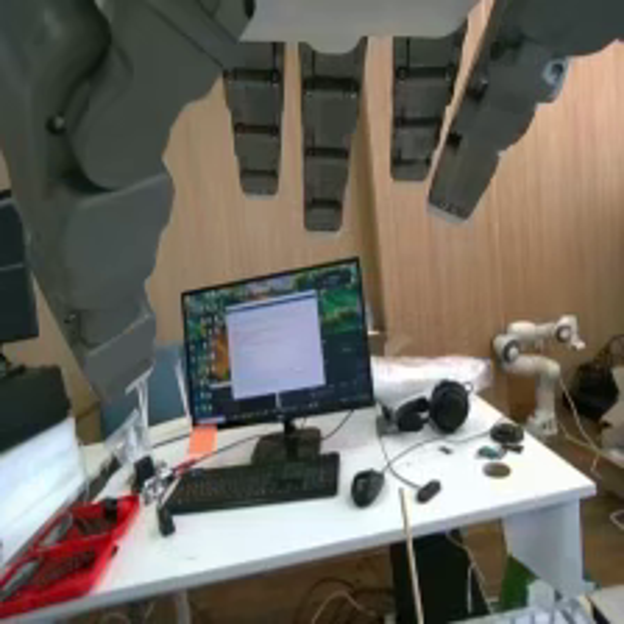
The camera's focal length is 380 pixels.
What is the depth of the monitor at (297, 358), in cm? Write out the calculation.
Physical size ≈ 54.3 cm
Endpoints: (186, 370), (369, 352)
Apparent size = √((369 − 186)² + (370 − 352)²) = 184 px
Depth = focal length × physical size ÷ apparent size = 380 × 54.3 ÷ 184 = 112.1 cm
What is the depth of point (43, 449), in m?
1.149
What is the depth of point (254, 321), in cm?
112.2
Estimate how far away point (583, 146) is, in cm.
273.5
